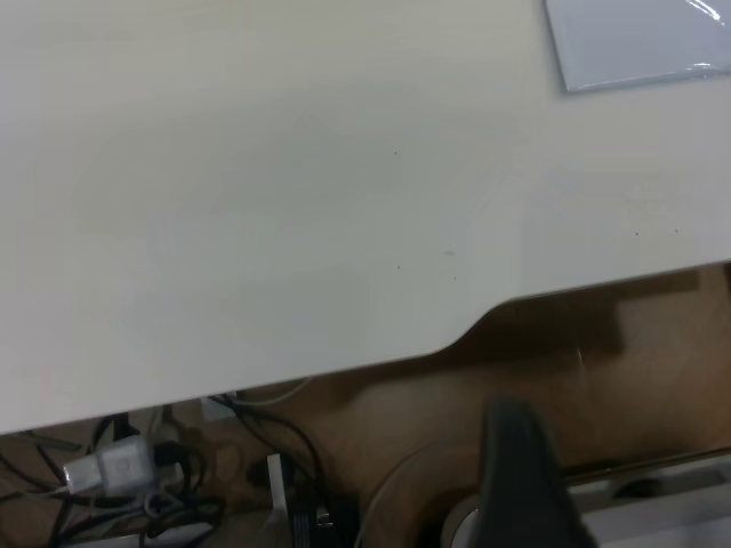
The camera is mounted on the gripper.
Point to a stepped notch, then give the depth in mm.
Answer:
(467, 331), 442 millimetres
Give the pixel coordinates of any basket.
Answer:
I don't see any basket in this image.
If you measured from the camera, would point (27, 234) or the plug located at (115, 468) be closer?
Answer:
point (27, 234)
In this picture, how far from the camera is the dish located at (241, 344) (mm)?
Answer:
I can't tell, because I don't see any dish.
